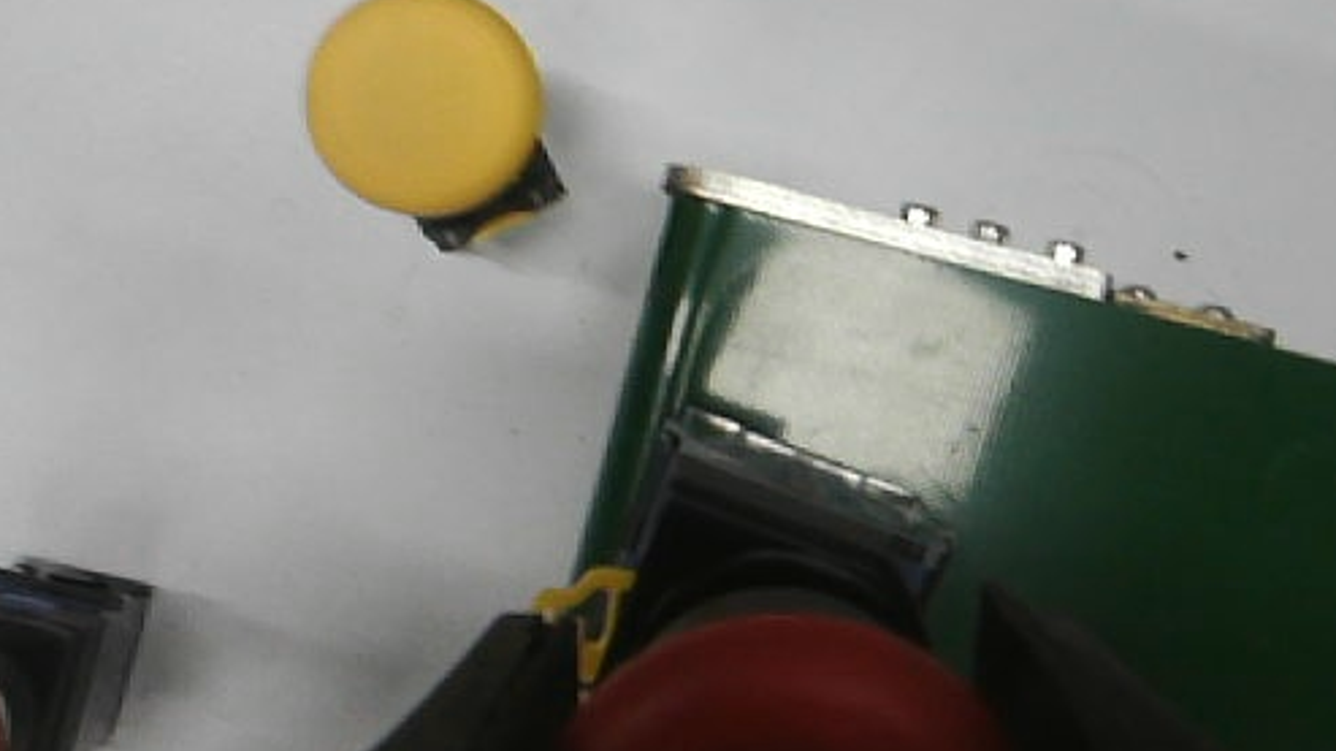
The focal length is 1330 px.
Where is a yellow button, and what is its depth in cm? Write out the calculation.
Pixel: (424, 85)
Opposite edges: (307, 101), (540, 101)
Size in the image = 540 - 307 = 233 px
Physical size ≈ 3.7 cm
Depth = focal length × physical size / size in the image = 1330 × 3.7 / 233 = 21.1 cm
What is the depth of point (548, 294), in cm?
29.6
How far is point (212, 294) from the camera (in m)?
0.290
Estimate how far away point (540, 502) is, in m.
0.299
